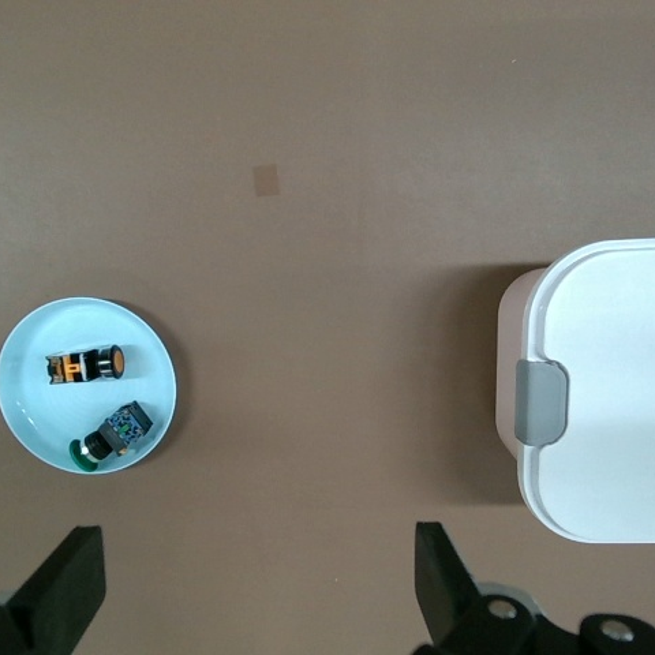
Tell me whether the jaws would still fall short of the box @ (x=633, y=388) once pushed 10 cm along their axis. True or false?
True
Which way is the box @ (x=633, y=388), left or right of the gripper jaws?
right
